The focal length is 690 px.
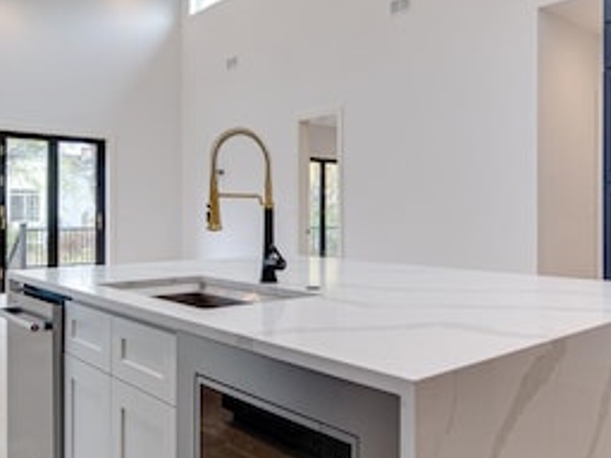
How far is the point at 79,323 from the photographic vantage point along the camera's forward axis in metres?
2.34

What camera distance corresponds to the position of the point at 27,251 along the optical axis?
31.7ft

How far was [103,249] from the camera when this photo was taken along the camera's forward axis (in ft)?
33.6

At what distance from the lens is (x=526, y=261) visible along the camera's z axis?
17.4 ft

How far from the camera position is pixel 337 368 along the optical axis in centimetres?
118

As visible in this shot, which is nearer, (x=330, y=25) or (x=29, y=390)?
(x=29, y=390)

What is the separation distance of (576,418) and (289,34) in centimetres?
733

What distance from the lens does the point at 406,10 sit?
6501 mm

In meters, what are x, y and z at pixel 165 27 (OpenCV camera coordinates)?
(-2.04, -3.03, 10.55)

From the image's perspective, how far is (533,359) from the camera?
1.25 metres

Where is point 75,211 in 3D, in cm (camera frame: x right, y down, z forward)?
(-318, -26, 1005)

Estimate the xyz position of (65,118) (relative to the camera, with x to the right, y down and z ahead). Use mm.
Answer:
(-3224, -1525, 9766)

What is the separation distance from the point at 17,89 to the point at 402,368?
9410mm

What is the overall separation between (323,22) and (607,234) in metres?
4.40

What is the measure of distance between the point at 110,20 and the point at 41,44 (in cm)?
104

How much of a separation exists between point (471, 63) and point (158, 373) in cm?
473

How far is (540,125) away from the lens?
523 cm

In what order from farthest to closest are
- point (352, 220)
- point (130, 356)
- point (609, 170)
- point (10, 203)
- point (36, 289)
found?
1. point (10, 203)
2. point (352, 220)
3. point (609, 170)
4. point (36, 289)
5. point (130, 356)

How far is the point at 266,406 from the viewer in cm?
139

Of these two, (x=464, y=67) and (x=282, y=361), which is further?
(x=464, y=67)

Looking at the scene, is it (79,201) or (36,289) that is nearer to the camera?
(36,289)

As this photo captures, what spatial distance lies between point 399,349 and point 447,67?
521 centimetres

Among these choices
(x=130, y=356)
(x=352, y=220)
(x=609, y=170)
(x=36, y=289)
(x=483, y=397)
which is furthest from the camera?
(x=352, y=220)
